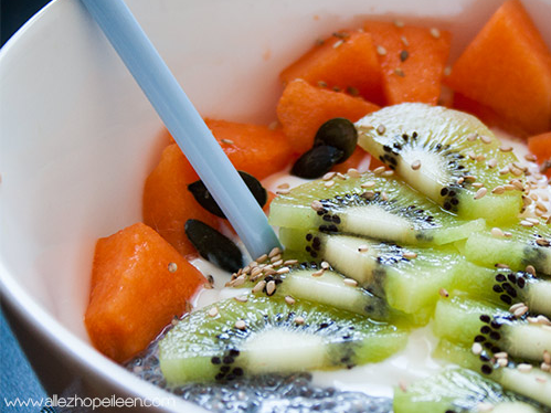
* **depth at the pumpkin seed at (213, 204):** 20.8 cm
* **bigger one among the pumpkin seed at (213, 204) and the kiwi slice at (269, 340):** the kiwi slice
